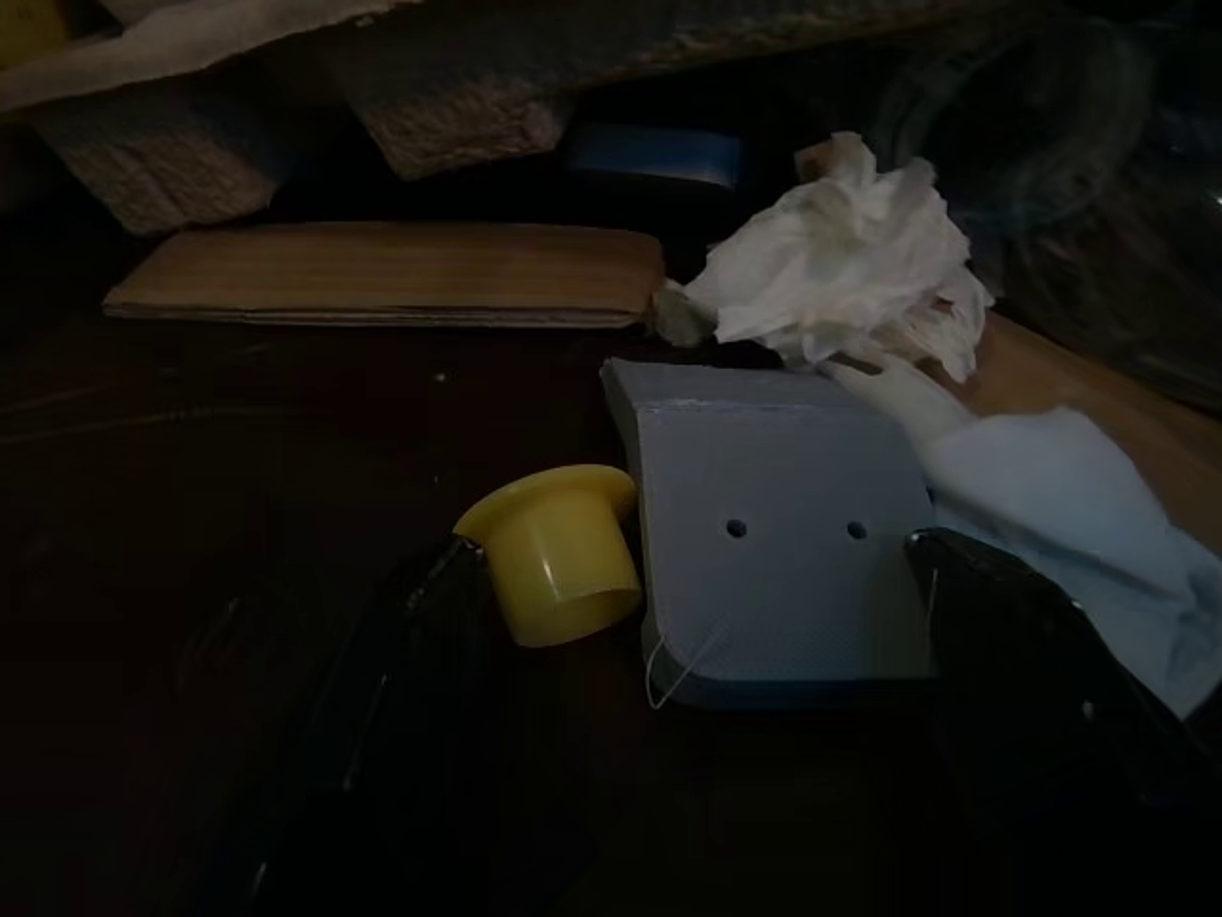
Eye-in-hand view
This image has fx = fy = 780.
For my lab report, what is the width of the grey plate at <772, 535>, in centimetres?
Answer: approx. 4.5 centimetres
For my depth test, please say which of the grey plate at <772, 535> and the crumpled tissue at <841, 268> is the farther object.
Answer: the crumpled tissue
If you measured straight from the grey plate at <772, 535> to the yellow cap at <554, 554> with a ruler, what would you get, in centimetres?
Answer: approx. 3.2 centimetres
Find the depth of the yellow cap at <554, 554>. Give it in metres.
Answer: approx. 0.110 metres
